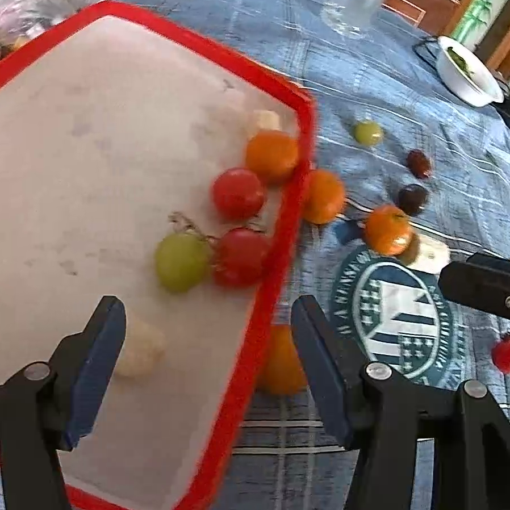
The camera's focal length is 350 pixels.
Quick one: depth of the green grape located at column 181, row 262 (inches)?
Approximately 6.3 in.

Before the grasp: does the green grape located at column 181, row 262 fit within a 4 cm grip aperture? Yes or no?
Yes.

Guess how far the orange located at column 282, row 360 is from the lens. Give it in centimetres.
The orange located at column 282, row 360 sits about 14.8 cm away.

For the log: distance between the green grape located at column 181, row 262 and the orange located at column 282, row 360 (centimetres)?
Best guess: 6.6 cm.

